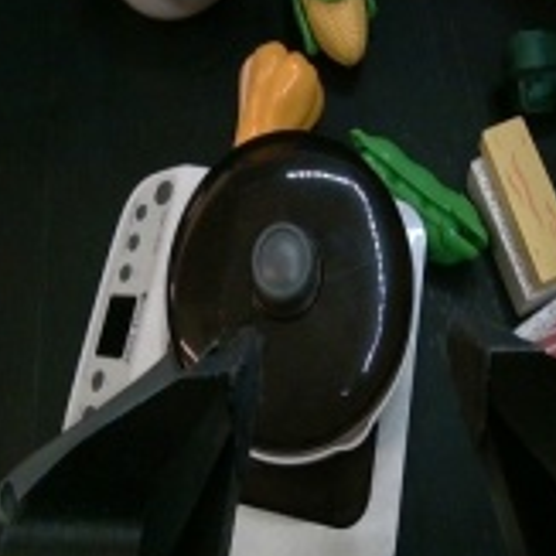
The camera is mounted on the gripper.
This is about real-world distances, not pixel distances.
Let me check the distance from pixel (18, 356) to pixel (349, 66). Roughly 0.245 m.
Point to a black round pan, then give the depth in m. (298, 267), 0.218 m
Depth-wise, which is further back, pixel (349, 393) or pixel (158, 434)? Pixel (349, 393).
